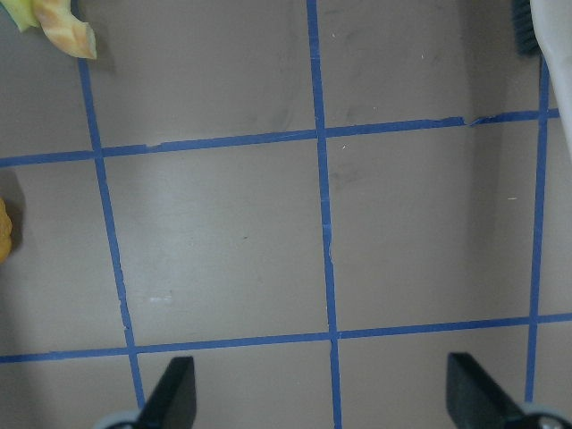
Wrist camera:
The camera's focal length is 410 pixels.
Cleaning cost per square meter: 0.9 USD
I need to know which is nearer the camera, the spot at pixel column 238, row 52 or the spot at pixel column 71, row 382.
the spot at pixel column 238, row 52
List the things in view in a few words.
Tan surface with grid lines, yellowish curved object, orange object, pale object with dark bristles, dark gripper fingers.
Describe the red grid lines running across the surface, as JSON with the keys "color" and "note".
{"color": "blue", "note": "The grid lines are blue, not red."}
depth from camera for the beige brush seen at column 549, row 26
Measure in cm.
37.1 cm
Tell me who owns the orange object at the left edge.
Can't tell from the photo.
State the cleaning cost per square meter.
The cleaning cost is 0.9 USD per square meter.
